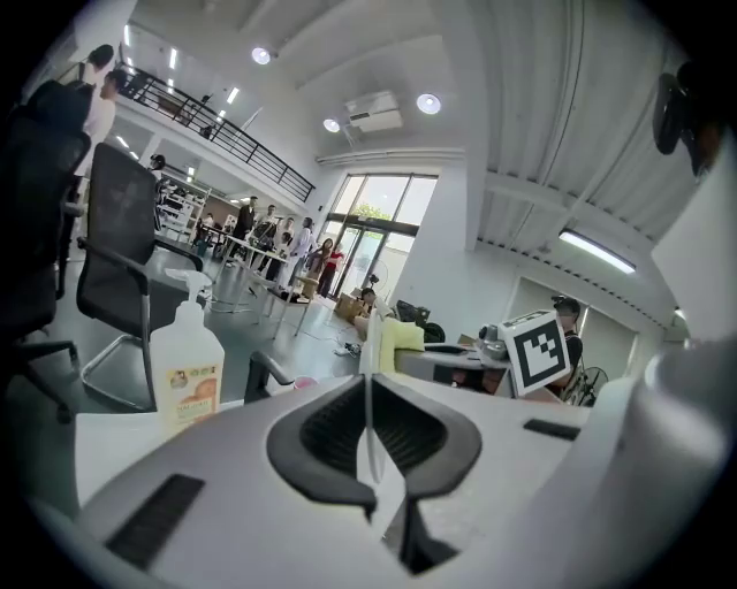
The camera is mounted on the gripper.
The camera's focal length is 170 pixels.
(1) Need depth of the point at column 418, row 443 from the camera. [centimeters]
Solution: Close to 6.1 cm.
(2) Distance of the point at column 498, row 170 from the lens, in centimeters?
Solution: Approximately 144.6 cm.
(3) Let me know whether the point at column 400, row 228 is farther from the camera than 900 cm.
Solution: nope
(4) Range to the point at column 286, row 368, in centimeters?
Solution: Its depth is about 124.6 cm.
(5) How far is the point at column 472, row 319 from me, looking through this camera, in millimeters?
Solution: The camera is 3130 mm from the point at column 472, row 319.
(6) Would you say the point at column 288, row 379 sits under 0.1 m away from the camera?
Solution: nope
